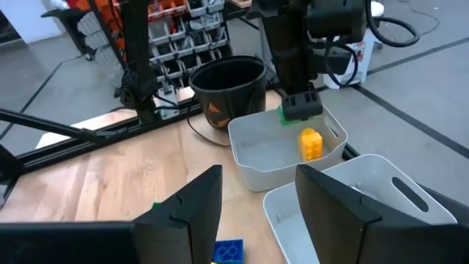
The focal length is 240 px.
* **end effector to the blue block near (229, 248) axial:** 17 centimetres
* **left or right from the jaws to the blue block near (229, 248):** Left
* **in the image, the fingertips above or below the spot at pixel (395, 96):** Below
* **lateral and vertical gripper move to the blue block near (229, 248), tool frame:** Left by 2 centimetres, down by 22 centimetres
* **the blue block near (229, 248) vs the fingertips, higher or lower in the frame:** Lower
